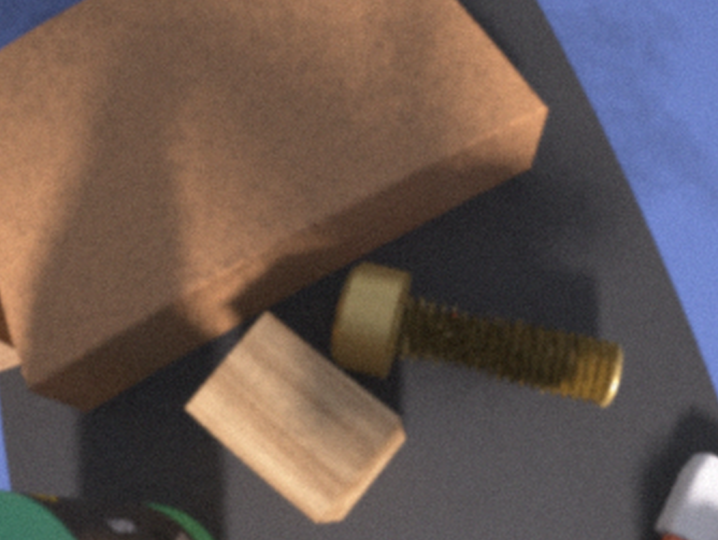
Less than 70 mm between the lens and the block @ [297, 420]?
no

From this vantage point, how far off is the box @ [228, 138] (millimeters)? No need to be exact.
About 187 mm.

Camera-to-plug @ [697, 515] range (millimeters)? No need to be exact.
The camera is 155 mm from the plug @ [697, 515].

